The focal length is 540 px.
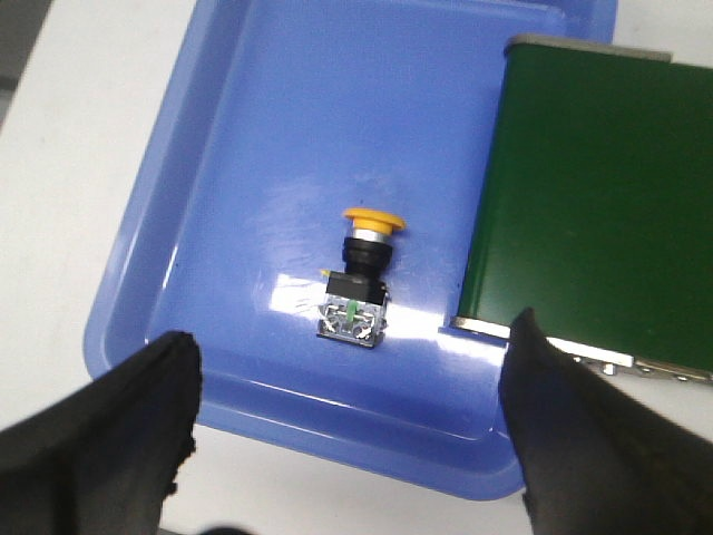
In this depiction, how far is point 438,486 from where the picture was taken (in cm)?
28.4

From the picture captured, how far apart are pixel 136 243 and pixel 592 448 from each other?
0.31 m

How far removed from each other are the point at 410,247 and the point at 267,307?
96 mm

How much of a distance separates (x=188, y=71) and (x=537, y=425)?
1.063ft

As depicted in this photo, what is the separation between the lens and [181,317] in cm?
34.6

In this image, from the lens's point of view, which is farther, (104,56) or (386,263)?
(104,56)

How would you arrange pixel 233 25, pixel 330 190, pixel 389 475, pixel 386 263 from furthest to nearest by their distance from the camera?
pixel 233 25, pixel 330 190, pixel 386 263, pixel 389 475

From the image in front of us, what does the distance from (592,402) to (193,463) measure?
0.29m

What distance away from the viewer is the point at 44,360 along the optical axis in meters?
0.35

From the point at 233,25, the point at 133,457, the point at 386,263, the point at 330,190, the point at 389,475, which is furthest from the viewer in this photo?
the point at 233,25

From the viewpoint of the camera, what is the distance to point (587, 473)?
0.270ft

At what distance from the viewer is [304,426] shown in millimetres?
300

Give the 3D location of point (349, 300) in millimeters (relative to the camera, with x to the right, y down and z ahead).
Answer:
(-5, 33, 308)

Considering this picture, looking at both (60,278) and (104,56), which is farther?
(104,56)

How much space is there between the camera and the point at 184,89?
352mm

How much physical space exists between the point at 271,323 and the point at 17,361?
16.7 cm

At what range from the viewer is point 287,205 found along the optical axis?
35.4cm

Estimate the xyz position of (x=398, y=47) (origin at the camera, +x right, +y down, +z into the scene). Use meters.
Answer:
(0.027, -0.131, 0.368)

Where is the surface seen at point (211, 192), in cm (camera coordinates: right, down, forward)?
(-9.7, -3.3, 36.3)

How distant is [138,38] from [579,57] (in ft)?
0.98

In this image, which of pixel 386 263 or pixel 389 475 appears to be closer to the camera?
pixel 389 475

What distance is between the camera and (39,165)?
1.260ft

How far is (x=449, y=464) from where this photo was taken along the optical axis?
11.35 inches
